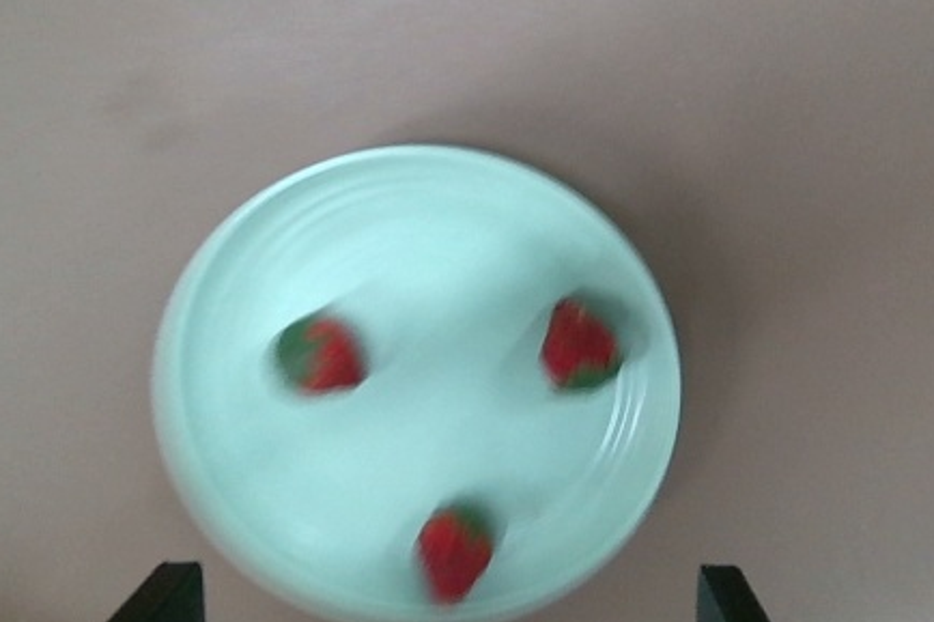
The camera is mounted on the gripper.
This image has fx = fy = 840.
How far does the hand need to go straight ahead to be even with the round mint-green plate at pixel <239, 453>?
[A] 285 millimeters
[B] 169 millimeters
[B]

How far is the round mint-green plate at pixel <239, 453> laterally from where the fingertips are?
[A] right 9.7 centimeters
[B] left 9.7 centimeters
[B]

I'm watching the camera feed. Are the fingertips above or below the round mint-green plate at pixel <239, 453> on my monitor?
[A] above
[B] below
[B]

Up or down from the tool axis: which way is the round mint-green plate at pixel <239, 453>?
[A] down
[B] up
[A]

